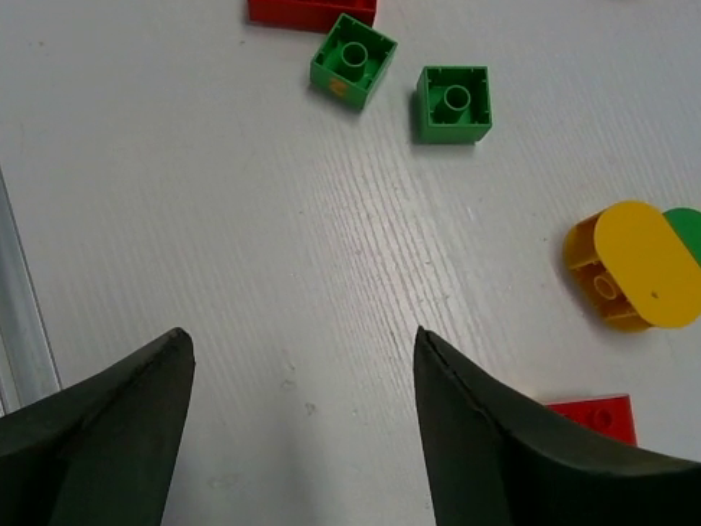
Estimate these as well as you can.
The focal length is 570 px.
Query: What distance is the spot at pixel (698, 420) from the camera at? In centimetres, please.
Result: 28.3
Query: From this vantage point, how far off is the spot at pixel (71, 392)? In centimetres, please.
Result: 9.6
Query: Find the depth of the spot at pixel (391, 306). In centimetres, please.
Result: 27.8
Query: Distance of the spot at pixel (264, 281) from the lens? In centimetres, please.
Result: 27.4
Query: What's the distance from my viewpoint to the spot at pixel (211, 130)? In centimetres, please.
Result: 28.5
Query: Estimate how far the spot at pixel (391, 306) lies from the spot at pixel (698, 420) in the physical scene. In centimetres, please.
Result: 16.3
